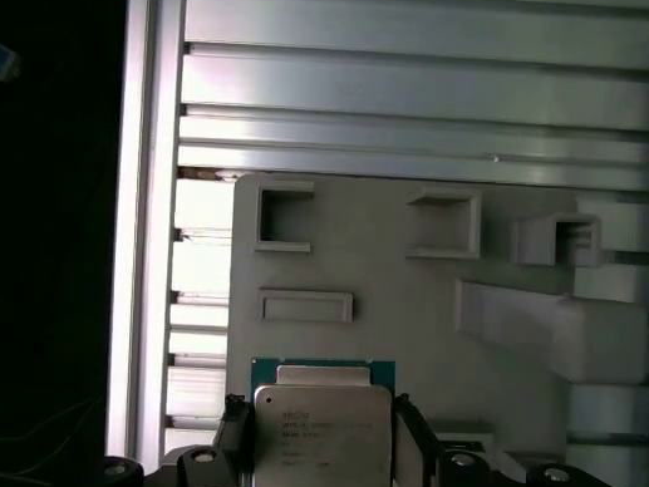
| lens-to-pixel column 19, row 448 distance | 107.2 cm |
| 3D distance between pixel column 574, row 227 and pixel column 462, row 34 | 13.9 cm |
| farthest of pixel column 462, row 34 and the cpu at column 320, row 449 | pixel column 462, row 34 |
